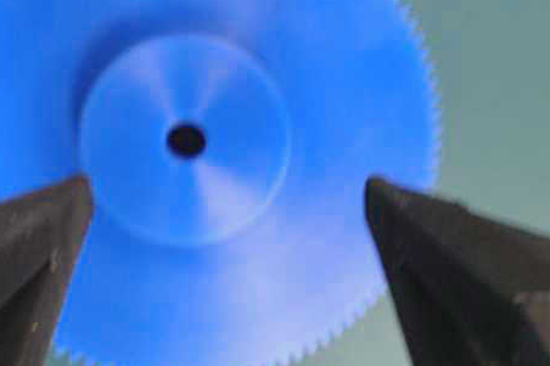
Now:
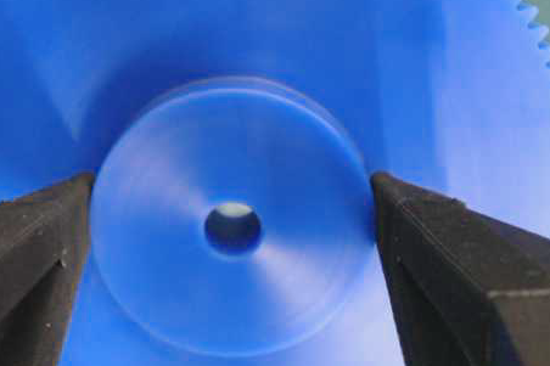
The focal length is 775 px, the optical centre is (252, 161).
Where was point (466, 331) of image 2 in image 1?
on the gripper
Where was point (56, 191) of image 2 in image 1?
on the gripper
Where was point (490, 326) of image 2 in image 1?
on the gripper
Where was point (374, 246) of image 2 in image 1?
moved
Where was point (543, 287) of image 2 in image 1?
on the gripper
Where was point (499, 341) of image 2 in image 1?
on the gripper
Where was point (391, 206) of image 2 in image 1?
on the gripper
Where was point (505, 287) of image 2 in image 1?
on the gripper
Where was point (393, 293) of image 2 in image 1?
on the gripper
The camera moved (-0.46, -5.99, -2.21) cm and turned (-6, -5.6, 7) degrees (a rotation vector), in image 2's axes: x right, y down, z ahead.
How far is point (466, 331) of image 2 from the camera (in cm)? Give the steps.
In image 1: it moves with the camera, so can't triangulate
Depth ≈ 10.4 cm
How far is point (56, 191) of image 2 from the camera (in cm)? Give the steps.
In image 1: it moves with the camera, so can't triangulate
Depth ≈ 14.8 cm
